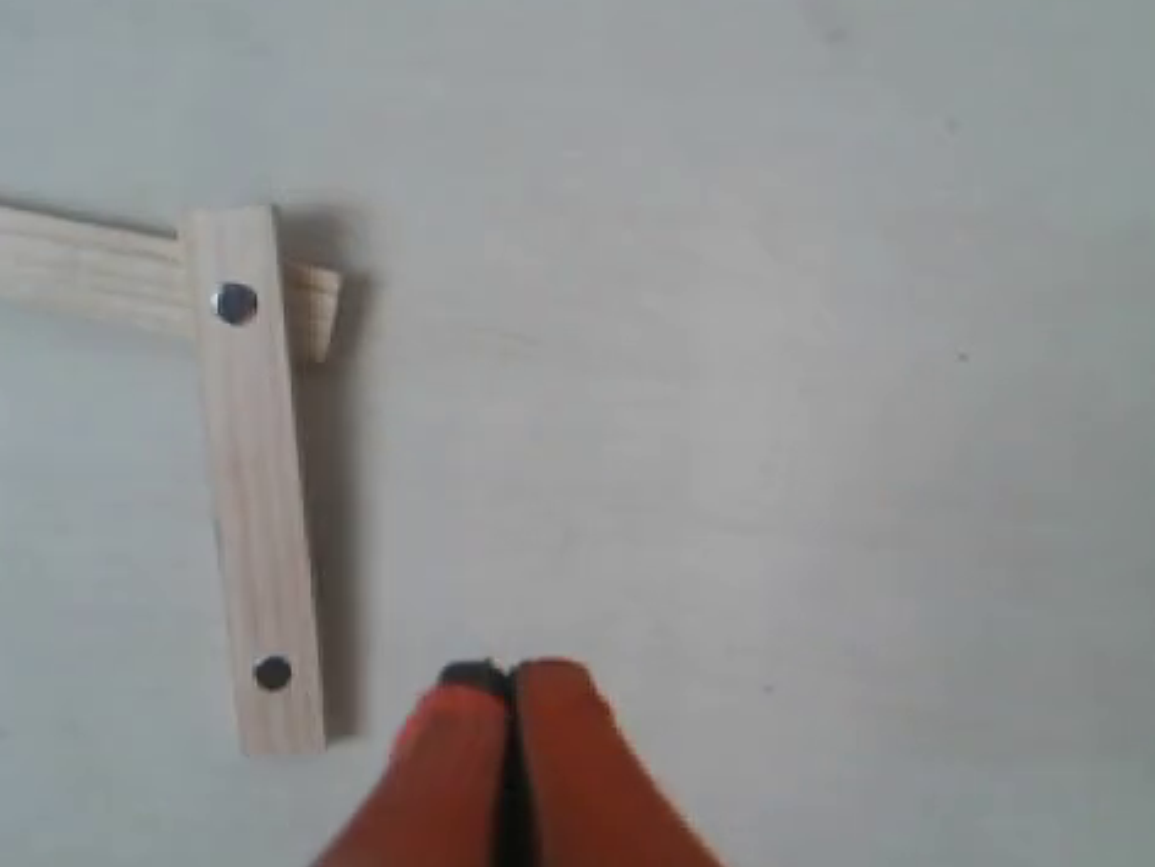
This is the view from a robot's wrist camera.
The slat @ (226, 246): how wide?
17 mm
